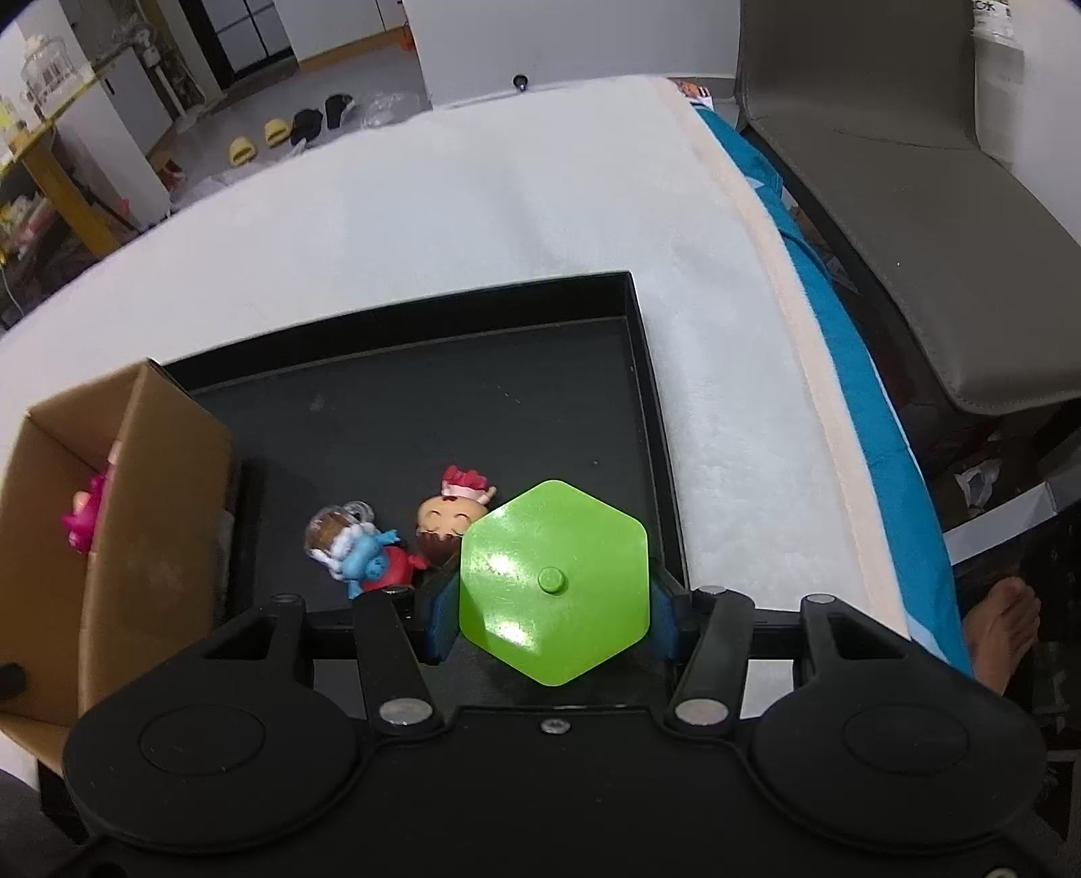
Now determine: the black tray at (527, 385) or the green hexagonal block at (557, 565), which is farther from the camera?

Of the black tray at (527, 385) and the green hexagonal block at (557, 565), the camera is farther from the black tray.

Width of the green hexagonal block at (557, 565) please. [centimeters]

From the image, the width of the green hexagonal block at (557, 565) is estimated at 5 centimetres.

